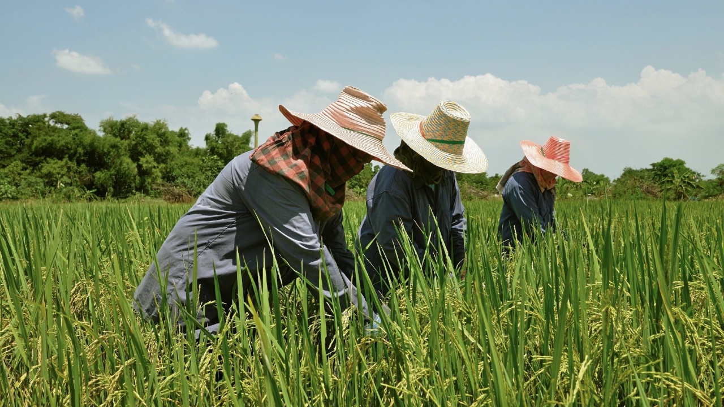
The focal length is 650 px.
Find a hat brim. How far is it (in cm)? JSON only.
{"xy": [347, 135], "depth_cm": 181.6}
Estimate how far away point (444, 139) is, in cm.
249.6
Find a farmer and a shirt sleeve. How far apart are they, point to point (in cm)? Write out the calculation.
Farmer: at (273, 214), depth ≈ 172.9 cm
Shirt sleeve: at (297, 234), depth ≈ 170.5 cm
Difference across the image ≈ 8.3 cm
Depth difference = 172.9 - 170.5 = 2.4 cm
Total distance = sqrt(difference across the image^2 + depth difference^2) = sqrt(8.3^2 + 2.4^2) = 8.6 cm
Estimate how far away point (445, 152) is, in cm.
247.5
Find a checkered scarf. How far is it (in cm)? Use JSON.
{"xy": [312, 165], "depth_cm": 180.2}
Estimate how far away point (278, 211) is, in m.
1.722
